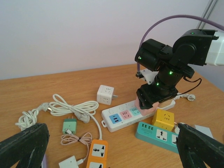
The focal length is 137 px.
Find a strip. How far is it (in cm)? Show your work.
Position in the image: (120, 117)
Edge pixels: (122, 104), (130, 124)
Span in pixels = √((130 − 122)² + (124 − 104)²) = 22 px
Physical span ≈ 8.1 cm
Depth = focal length × physical span ÷ span in pixels = 137 × 8.1 ÷ 22 = 50.4 cm
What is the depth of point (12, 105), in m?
0.503
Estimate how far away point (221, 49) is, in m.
0.243
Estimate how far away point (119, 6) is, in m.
0.581
